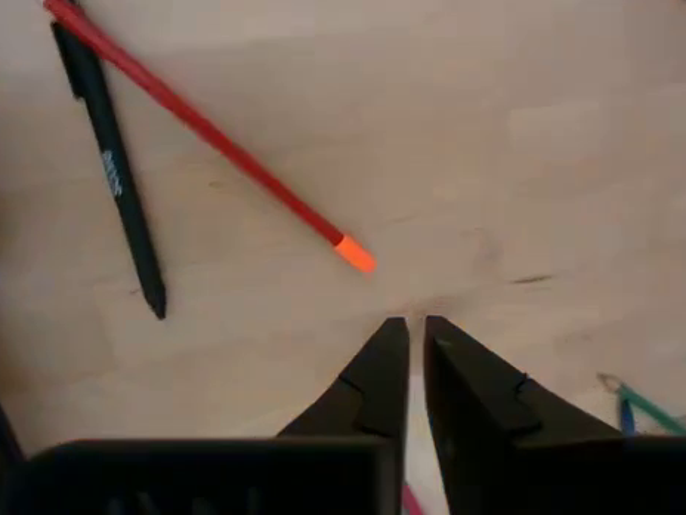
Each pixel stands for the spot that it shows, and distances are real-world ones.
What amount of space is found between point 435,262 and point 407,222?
1.15 inches

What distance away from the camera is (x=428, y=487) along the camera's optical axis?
31.5 centimetres

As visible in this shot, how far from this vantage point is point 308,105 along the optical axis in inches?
8.79

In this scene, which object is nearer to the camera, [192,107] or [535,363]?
[192,107]

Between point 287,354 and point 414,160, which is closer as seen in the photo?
point 414,160

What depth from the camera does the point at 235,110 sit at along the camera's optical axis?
21.9 cm

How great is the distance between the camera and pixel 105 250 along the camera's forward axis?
0.228 meters

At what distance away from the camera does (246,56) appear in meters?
0.212

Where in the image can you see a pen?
[111, 165]

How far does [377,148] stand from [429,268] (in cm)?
7.2

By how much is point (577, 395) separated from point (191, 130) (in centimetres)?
28.7

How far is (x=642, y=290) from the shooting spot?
29.4 cm

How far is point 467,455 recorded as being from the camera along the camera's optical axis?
0.068m

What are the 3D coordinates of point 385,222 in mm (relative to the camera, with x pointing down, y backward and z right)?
(-18, -248, 22)

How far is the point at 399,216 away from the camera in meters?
0.249

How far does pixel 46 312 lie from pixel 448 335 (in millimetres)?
212

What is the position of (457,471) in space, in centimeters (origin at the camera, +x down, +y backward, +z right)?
(3.5, -7.6, 1.9)

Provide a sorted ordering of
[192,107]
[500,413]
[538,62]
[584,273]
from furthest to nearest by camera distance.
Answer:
[584,273], [538,62], [192,107], [500,413]
